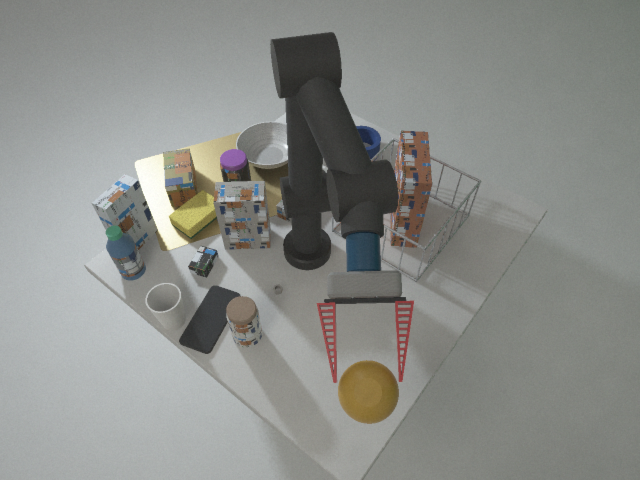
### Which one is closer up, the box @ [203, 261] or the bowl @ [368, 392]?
bowl

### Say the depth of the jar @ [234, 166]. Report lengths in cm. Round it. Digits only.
119

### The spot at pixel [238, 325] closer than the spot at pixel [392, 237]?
yes

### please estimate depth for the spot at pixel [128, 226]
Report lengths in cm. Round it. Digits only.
110

